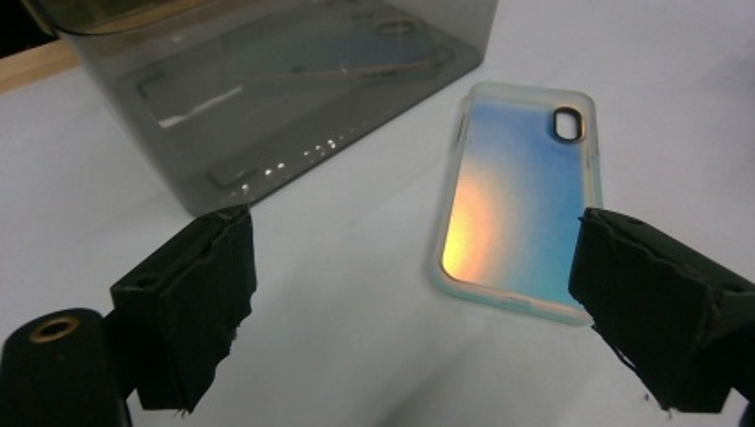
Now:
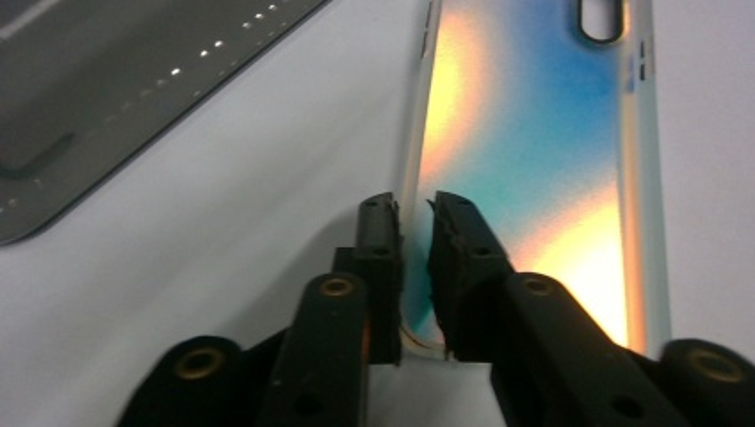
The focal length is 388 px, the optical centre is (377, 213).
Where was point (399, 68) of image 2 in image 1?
[444, 148]
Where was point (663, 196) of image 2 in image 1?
hidden
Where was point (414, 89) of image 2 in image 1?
[452, 159]
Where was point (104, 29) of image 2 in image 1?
[276, 121]
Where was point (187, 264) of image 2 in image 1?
[316, 239]
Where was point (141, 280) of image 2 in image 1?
[289, 245]
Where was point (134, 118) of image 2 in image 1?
[290, 164]
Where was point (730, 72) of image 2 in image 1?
[652, 160]
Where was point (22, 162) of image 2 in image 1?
[227, 182]
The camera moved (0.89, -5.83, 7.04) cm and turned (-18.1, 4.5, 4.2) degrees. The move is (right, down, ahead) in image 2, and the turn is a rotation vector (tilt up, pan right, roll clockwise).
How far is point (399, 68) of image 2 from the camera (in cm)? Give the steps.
Same point in image 1: (444, 148)
Lens distortion: small
Without the rotation = (444, 148) rotated by (18.1, -4.5, -4.2) degrees = (408, 7)
Disparity in y = 7 - 68 = -61 px
Pixels from centre = 7 - 213 = -206 px
Depth = (focal length × move down - pixels from centre × move ahead) / disparity = (388 × (-5.83) - (-206) × 7.04) / (-61) = (-2262.04 - (-1450.24)) / (-61) = -811.8 / (-61) = 13.3 cm
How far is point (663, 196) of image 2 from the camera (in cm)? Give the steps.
Same point in image 1: hidden, so can't triangulate
Depth by eye ≈ 12.0 cm
